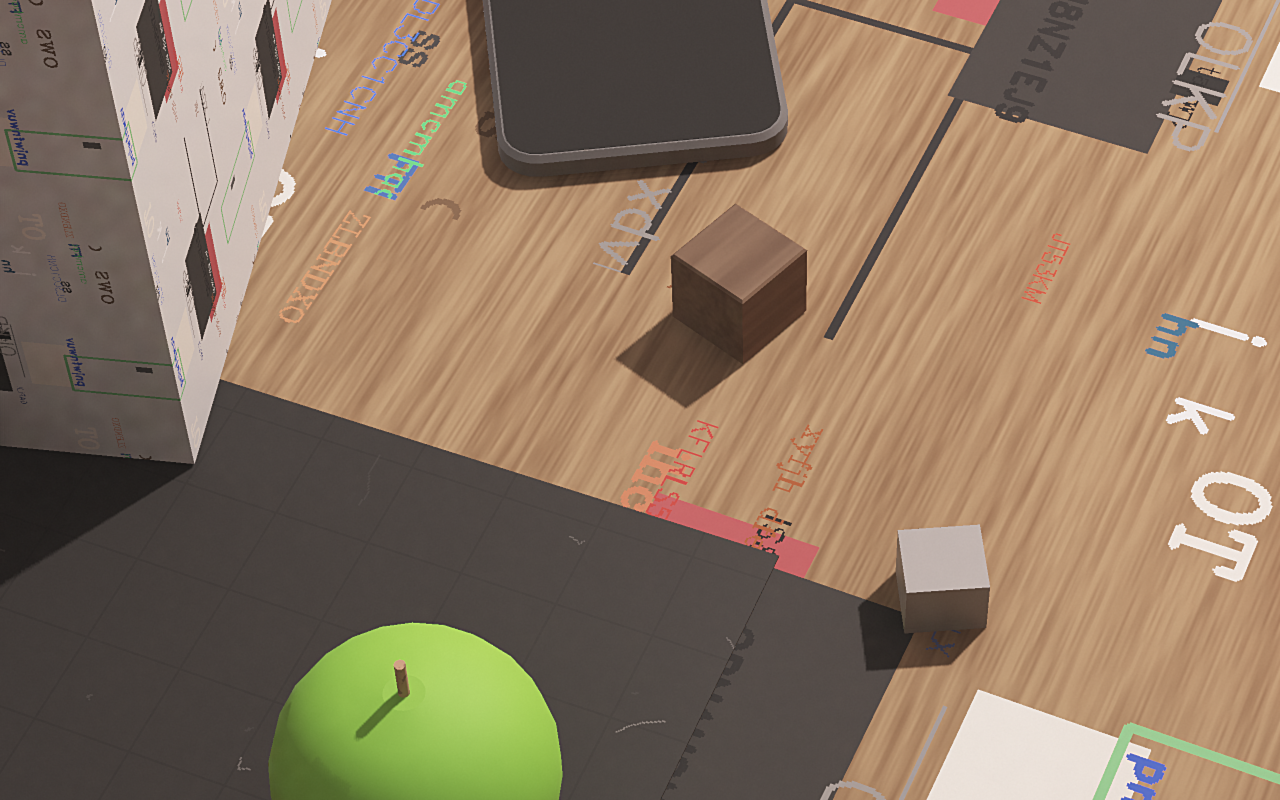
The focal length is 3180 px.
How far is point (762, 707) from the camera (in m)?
0.725
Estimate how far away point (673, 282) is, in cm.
79.0
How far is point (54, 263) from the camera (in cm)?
72.3
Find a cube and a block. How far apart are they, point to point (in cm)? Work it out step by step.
Cube: pixel (739, 283), depth: about 77.6 cm
Block: pixel (942, 579), depth: about 72.7 cm
Gap in the image plane: about 8.3 cm
Depth gap = 77.6 - 72.7 = 4.9 cm
Total distance = sqrt(gap in the image plane^2 + depth gap^2) = sqrt(8.3^2 + 4.9^2) = 9.6 cm
